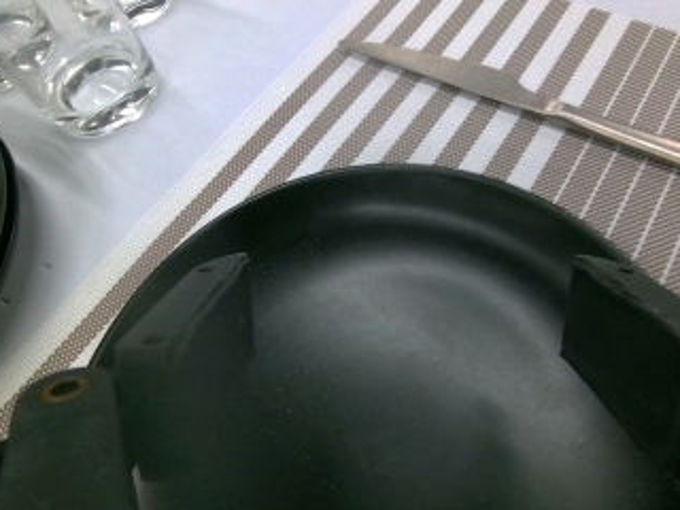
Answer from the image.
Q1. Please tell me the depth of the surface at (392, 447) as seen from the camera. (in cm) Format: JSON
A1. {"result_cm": 15.8}

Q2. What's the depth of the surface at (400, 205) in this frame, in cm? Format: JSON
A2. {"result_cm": 18.9}

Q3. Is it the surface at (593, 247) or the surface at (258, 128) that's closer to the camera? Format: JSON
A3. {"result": "surface at (593, 247)"}

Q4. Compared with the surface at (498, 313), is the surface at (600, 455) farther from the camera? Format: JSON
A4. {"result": false}

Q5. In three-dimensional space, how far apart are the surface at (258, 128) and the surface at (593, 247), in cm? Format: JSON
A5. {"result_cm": 17.2}

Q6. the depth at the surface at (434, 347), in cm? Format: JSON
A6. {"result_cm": 17.1}

